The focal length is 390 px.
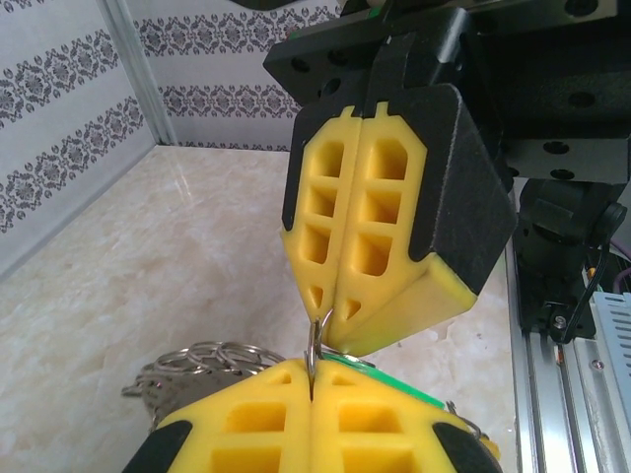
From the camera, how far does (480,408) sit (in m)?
0.364

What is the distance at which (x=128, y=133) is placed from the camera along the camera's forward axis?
843 millimetres

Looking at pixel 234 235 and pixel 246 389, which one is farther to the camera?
pixel 234 235

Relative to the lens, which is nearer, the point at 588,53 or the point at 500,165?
the point at 588,53

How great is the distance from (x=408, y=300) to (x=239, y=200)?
1.967 ft

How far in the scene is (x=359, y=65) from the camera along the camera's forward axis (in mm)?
114

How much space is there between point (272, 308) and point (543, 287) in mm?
319

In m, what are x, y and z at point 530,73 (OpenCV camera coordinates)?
(0.055, -0.041, 0.095)

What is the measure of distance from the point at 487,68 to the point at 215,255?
51.2 centimetres

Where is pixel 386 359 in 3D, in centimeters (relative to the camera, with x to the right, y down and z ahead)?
(8.3, 12.8, 41.4)

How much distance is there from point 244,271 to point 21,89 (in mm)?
484

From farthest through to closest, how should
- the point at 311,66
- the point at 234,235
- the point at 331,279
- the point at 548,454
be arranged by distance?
the point at 234,235 → the point at 548,454 → the point at 311,66 → the point at 331,279

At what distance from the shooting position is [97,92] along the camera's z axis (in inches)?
29.79

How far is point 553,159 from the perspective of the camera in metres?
0.115

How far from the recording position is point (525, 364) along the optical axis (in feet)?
1.288

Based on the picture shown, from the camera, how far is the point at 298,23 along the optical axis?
676 mm

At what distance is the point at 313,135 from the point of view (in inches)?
4.40

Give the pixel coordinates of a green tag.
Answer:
(385, 380)
